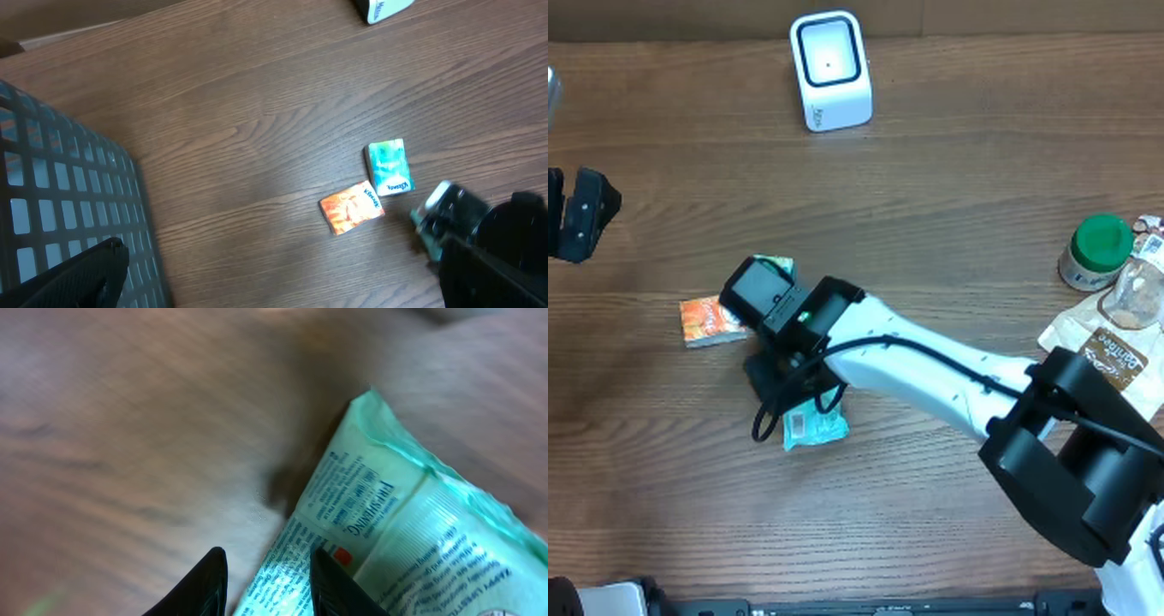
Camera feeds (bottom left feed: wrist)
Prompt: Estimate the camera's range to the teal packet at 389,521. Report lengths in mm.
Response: ~91 millimeters

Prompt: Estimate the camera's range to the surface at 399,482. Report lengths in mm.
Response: ~90 millimeters

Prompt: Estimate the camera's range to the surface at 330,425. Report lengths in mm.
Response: ~103 millimeters

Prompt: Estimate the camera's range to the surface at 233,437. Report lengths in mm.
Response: ~113 millimeters

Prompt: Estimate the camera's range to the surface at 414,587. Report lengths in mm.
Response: ~92 millimeters

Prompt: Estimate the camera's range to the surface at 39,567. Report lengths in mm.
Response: ~167 millimeters

